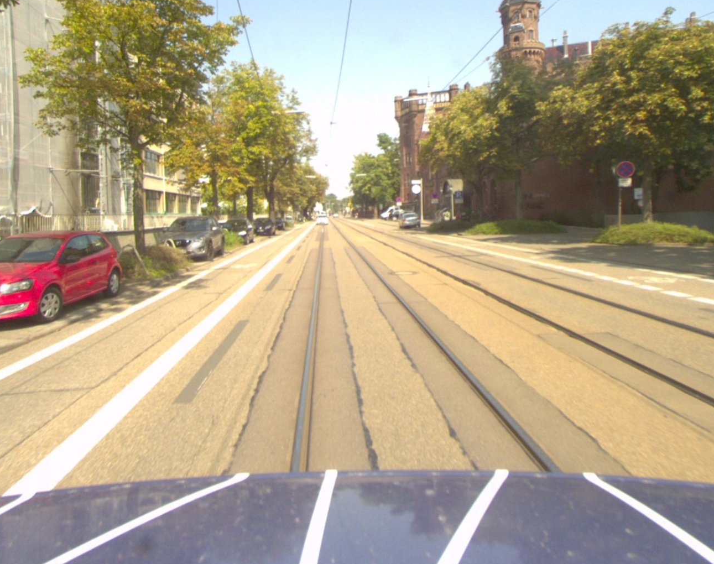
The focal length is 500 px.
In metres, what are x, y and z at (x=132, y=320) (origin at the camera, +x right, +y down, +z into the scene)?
(-3.89, 0.65, 8.65)

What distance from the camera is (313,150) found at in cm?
4988

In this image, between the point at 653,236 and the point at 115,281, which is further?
the point at 653,236

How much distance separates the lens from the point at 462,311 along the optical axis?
27.3ft

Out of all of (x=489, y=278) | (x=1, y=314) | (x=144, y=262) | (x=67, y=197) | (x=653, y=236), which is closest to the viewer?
(x=1, y=314)

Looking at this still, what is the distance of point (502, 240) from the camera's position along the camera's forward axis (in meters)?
25.6

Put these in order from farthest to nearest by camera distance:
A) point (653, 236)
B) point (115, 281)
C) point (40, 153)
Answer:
point (40, 153) → point (653, 236) → point (115, 281)

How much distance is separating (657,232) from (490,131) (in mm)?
13493

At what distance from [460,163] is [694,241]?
21.1 metres

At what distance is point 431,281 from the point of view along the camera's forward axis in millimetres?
11732

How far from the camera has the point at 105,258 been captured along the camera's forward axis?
10.1m

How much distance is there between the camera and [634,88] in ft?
55.9

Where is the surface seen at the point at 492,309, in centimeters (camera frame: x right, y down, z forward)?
(220, 41, 850)

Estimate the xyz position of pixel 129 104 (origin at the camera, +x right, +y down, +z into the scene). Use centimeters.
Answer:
(-677, -525, 1410)

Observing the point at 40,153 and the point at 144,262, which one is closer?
the point at 144,262

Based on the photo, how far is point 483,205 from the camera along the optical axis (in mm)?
47624

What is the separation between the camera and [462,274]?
13.0 metres

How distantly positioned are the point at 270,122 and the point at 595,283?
1023 inches

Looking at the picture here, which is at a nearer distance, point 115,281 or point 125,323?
point 125,323

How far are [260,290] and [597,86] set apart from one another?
52.8ft

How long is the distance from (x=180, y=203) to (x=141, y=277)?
170 feet

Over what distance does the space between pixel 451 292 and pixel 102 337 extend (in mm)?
6309

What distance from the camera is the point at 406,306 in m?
8.88
